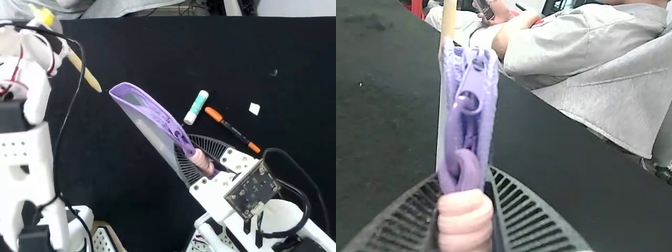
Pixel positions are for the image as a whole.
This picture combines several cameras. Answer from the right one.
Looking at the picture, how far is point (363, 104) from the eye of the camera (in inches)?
18.11

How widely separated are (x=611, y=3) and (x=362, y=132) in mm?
612

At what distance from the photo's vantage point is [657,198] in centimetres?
49.3

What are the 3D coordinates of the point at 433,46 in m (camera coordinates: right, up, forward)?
(-0.143, 0.163, 0.628)

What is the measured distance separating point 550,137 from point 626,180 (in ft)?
0.439

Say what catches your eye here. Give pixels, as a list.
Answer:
- pouch (471,86)

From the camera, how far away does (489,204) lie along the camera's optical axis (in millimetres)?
112

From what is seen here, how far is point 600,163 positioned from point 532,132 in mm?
119

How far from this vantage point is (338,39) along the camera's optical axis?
56.0 cm

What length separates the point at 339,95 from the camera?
46.1 cm

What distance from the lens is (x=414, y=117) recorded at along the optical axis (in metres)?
0.471

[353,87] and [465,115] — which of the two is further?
[353,87]

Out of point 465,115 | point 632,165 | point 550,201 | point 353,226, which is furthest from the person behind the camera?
point 632,165

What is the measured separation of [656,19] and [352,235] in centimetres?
68.3

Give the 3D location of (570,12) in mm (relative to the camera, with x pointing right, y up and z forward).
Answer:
(146, 249, 688)

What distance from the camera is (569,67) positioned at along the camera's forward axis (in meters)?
0.677

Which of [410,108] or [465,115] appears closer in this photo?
[465,115]

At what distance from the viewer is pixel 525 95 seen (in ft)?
1.938
